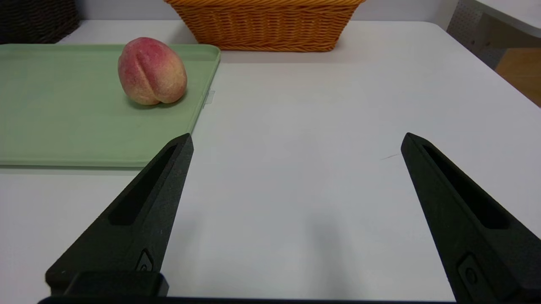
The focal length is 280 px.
The physical width of the peach comes out to 70 millimeters.
The orange basket has a depth from the camera of 410 millimeters.
Straight-line distance, the peach near (152, 71) to the bare table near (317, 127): 185 millimeters.
